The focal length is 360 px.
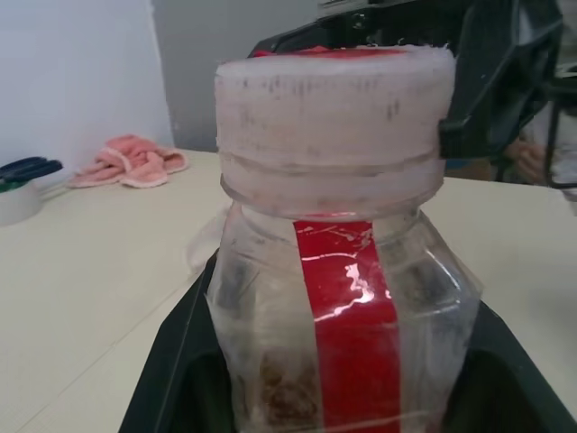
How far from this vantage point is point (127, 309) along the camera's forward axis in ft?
1.053

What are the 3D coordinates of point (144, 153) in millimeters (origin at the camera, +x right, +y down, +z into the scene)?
(-263, -119, 650)

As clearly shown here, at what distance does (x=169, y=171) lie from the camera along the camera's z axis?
0.659 m

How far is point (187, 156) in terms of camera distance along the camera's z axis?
29.62 inches

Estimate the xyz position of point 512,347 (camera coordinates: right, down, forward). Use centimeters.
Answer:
(3.8, 2.2, 5.9)

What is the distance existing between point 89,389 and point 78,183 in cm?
46.9

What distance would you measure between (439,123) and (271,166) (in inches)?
1.14

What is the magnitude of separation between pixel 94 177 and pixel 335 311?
677 mm

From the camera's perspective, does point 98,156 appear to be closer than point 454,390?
No

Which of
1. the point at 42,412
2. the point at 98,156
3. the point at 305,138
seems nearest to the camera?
the point at 305,138

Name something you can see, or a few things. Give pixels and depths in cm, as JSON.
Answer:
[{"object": "pink cloth", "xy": [132, 161], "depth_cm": 63.1}, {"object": "bottle", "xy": [347, 297], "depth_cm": 5.5}]

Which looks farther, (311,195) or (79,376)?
(79,376)

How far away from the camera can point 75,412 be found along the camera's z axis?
235mm

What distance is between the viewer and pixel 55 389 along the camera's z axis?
0.820ft

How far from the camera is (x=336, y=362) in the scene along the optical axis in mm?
55

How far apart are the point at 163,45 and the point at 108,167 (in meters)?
0.331

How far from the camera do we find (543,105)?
9.3 centimetres

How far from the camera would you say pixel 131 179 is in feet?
1.983
